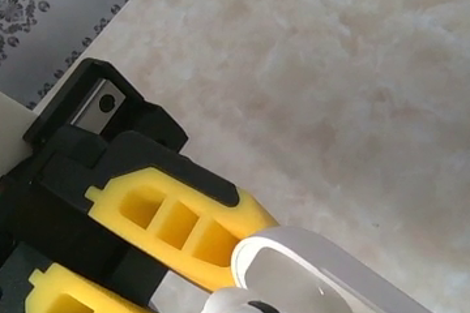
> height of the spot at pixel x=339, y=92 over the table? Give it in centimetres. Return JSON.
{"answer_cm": 0.0}
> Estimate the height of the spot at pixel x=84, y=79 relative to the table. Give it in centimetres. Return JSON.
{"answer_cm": 27.6}
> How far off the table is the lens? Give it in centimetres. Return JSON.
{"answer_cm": 36.9}
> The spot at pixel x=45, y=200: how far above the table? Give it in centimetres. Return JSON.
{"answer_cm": 27.5}
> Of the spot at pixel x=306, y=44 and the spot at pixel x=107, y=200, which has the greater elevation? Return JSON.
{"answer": "spot at pixel x=107, y=200"}
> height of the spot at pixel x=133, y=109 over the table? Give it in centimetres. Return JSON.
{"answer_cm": 25.7}
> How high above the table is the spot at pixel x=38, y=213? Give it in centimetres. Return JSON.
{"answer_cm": 27.5}
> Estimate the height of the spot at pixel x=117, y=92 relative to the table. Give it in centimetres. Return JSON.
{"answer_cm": 26.6}
